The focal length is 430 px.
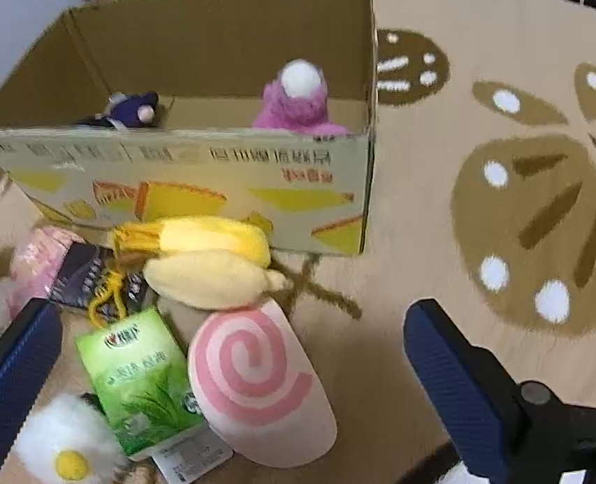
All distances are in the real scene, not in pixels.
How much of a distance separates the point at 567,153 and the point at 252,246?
0.267m

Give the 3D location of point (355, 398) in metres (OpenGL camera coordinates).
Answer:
(0.034, -0.086, -0.226)

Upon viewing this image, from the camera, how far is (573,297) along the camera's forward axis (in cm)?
24.0

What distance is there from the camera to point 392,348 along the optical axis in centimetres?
23.9

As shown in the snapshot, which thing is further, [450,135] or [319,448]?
[450,135]

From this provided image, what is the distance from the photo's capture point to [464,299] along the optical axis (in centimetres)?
25.1

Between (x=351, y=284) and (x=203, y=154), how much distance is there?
0.121 meters

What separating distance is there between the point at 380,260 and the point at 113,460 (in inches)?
7.56

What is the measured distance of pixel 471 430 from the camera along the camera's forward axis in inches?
3.10

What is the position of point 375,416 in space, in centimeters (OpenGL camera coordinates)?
(4.4, -9.5, -21.9)

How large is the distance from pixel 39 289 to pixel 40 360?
7.57 inches

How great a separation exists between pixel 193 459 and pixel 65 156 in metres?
0.185

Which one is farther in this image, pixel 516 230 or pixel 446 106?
pixel 446 106

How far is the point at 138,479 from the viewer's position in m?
0.205

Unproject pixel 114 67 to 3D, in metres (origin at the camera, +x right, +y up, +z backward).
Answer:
(-0.159, 0.152, -0.331)

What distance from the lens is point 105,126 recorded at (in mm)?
276

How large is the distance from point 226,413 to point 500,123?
29.4 centimetres

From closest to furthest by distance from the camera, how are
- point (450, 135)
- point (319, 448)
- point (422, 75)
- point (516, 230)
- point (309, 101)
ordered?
point (319, 448) < point (309, 101) < point (516, 230) < point (450, 135) < point (422, 75)

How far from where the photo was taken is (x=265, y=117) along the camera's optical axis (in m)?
0.228

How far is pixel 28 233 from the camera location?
29.6 cm

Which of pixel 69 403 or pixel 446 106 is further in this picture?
pixel 446 106

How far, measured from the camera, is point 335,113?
0.331 metres

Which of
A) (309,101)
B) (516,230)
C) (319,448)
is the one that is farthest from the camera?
(516,230)
